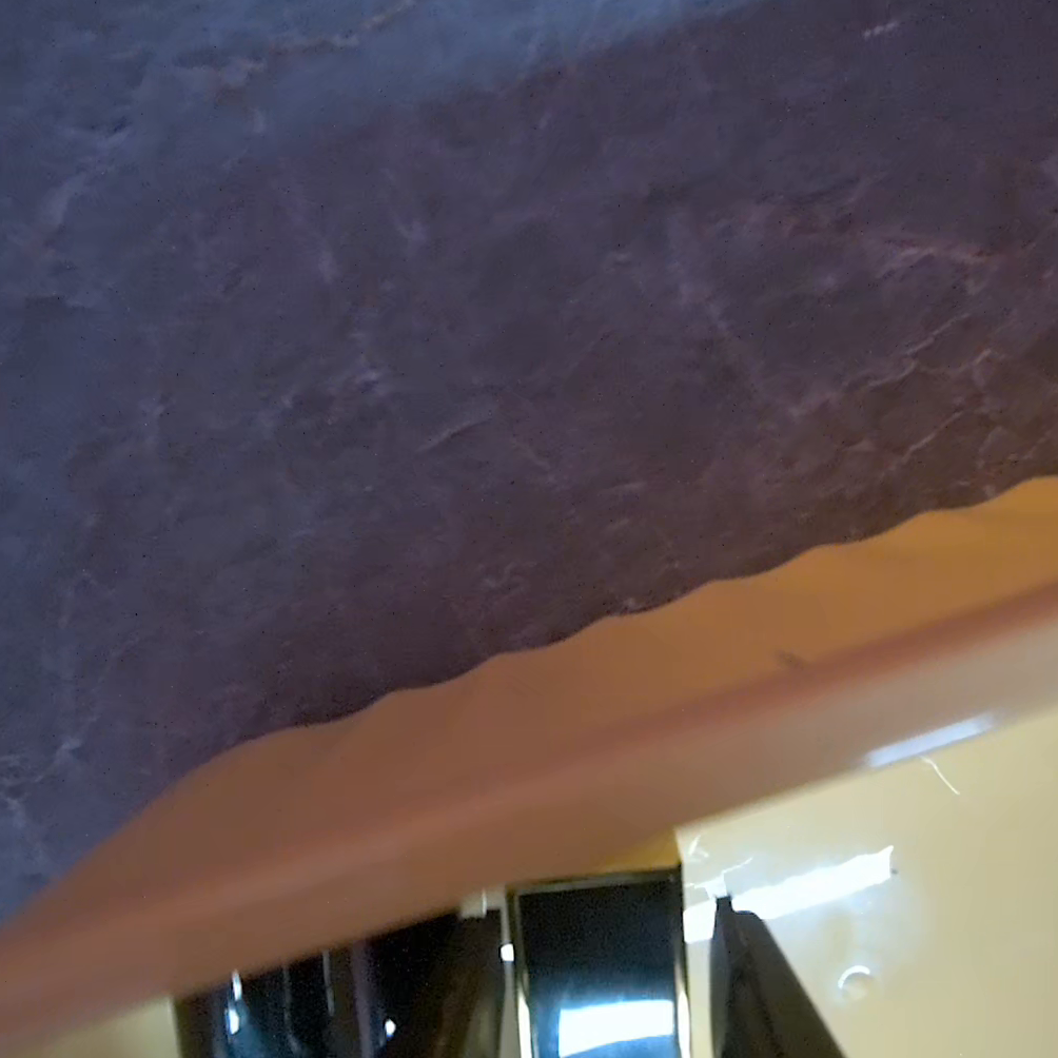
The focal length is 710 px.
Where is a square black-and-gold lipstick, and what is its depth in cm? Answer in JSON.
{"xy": [601, 1005], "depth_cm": 9.1}
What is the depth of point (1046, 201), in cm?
10.1
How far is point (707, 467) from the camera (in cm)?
10.6
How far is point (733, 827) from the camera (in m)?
0.11
